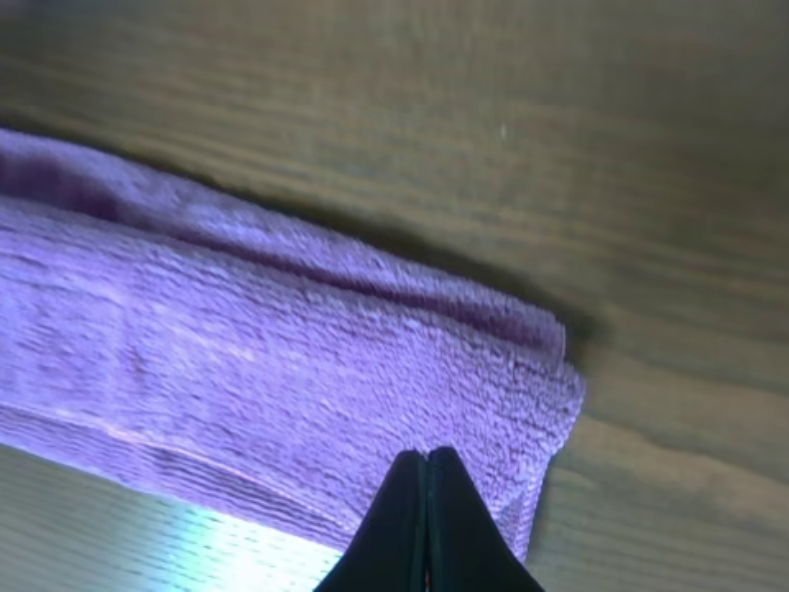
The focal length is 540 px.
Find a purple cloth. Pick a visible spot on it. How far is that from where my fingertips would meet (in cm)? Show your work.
Where the fingertips would meet: pixel (417, 489), depth ~ 9.5 cm
Purple cloth: pixel (155, 331), depth ~ 17.8 cm
Ahead = object depth - fingertip depth = 17.8 - 9.5 = 8.3 cm
Right of the fingertips ~ -8.8 cm
Down from the fingertips ~ -2.2 cm
Distance = sqrt(ahead**2 + right**2 + down**2) = sqrt(8.3**2 + (-8.8)**2 + (-2.2)**2) = 12.3 cm
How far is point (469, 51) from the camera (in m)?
0.191
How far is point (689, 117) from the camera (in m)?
0.180
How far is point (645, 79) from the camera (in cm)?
18.2
